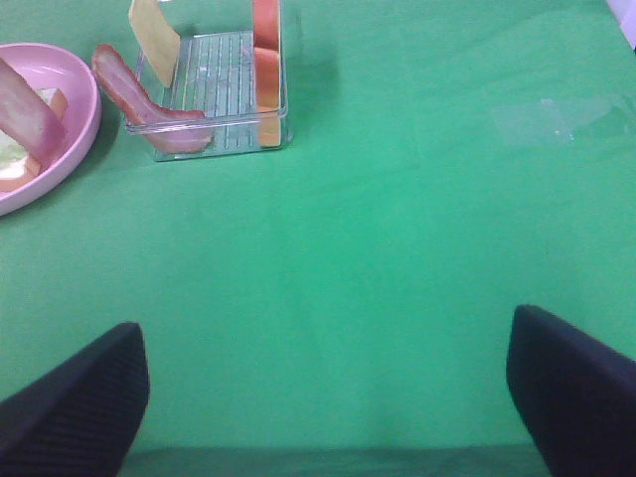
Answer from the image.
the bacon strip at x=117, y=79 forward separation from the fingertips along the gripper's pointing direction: 12 inches.
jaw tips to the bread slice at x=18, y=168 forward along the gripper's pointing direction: 12 inches.
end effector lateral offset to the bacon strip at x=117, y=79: 6 inches to the left.
